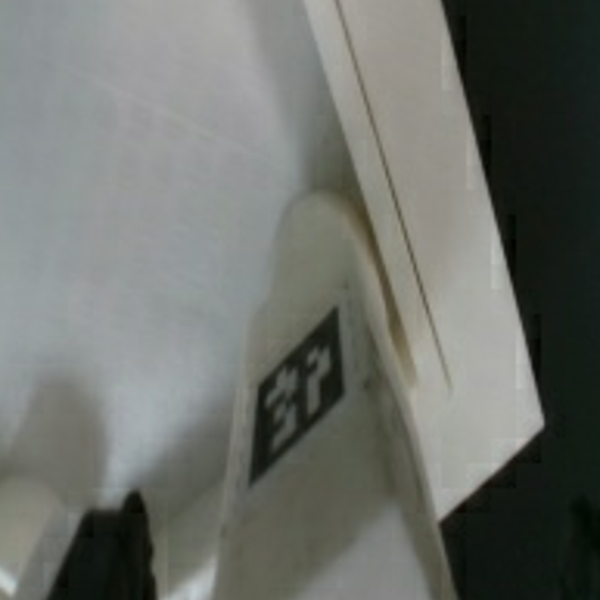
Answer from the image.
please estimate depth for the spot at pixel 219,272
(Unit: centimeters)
15.8
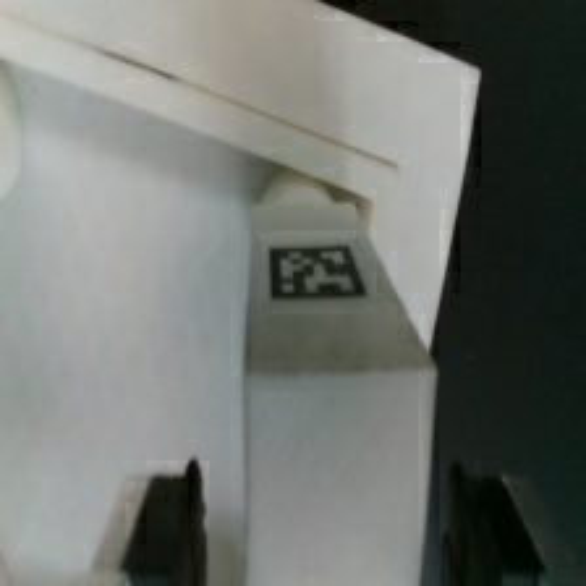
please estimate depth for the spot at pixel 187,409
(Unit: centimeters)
17.0
